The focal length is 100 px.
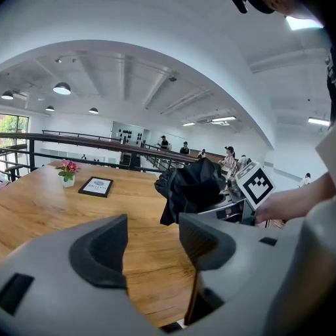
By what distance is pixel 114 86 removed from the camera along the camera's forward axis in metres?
3.242

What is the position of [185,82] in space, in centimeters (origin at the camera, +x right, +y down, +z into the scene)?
(72.4, -301.2, 291.3)

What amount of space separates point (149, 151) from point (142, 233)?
2.886 ft

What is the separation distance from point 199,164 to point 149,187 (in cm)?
52.9

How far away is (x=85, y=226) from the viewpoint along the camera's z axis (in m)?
0.049

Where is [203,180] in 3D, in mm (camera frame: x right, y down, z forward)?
(74, 27, 206)

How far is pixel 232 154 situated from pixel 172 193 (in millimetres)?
3472

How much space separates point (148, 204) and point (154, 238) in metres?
0.205

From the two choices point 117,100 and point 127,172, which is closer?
point 127,172

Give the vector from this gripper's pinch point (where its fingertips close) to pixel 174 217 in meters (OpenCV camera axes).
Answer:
(0.025, 0.050, 0.082)

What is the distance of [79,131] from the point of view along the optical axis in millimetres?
4024

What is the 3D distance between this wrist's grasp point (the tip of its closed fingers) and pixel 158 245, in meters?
0.261

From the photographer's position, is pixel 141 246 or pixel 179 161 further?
pixel 179 161

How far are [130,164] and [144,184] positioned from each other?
16.12 inches

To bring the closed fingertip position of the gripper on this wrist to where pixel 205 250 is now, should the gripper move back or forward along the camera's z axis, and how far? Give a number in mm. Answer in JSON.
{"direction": "back", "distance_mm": 54}

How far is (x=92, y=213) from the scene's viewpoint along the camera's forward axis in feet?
0.974

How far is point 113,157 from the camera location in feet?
14.744

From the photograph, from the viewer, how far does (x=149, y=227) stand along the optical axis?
34.3 cm

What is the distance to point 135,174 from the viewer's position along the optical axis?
849 millimetres

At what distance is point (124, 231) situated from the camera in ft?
0.247

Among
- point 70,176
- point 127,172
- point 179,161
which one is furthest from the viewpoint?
point 179,161

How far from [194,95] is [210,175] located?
439.7 cm

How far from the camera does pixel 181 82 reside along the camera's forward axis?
9.565 feet

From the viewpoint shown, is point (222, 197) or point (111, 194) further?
point (111, 194)

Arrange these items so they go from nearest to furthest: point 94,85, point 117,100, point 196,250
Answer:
point 196,250 < point 94,85 < point 117,100

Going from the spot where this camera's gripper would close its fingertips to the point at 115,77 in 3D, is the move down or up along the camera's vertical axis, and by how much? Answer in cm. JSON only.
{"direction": "up", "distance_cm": 364.5}

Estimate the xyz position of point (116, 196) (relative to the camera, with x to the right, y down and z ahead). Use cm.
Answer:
(-26.6, 14.9, 46.4)
